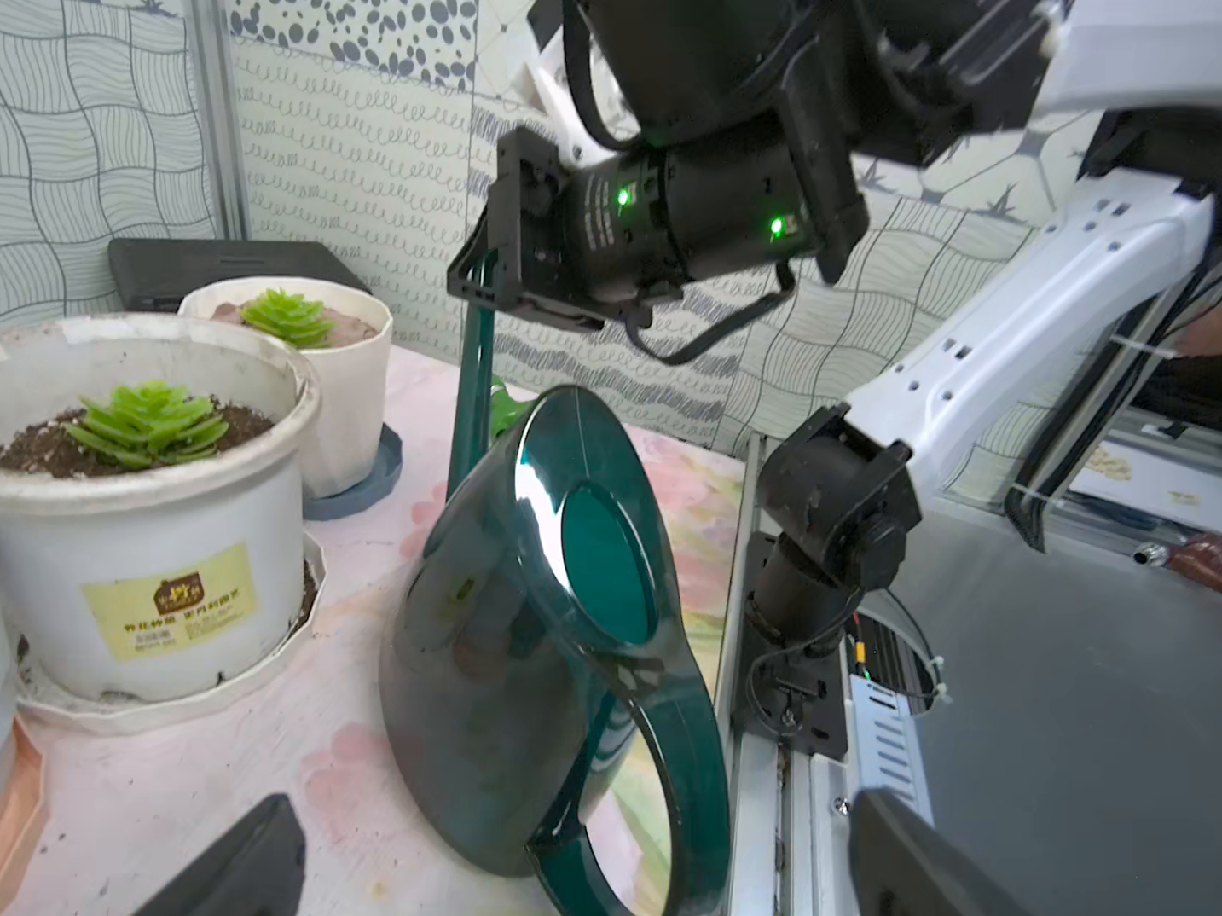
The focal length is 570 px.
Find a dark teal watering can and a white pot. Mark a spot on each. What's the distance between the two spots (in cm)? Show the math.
Dark teal watering can: pixel (538, 655), depth: about 20.6 cm
White pot: pixel (101, 548), depth: about 23.3 cm
Difference in the image plane: about 18.2 cm
Depth difference = 23.3 - 20.6 = 2.7 cm
Total distance = sqrt(difference in the image plane^2 + depth difference^2) = sqrt(18.2^2 + 2.7^2) = 18.4 cm
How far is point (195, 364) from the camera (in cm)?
34.4
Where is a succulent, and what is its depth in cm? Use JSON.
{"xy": [152, 428], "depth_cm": 27.0}
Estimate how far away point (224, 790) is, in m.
0.28
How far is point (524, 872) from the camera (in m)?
0.26
